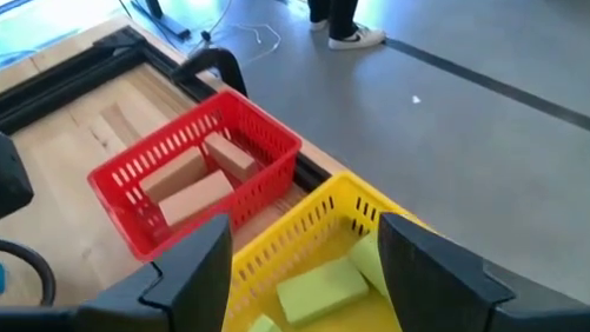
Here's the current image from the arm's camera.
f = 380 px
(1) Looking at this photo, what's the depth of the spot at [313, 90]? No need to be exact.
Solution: It's roughly 1.7 metres from the lens.
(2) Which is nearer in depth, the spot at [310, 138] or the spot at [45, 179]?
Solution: The spot at [45, 179] is nearer the lens.
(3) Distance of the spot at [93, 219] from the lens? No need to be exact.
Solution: Estimated at 0.4 metres.
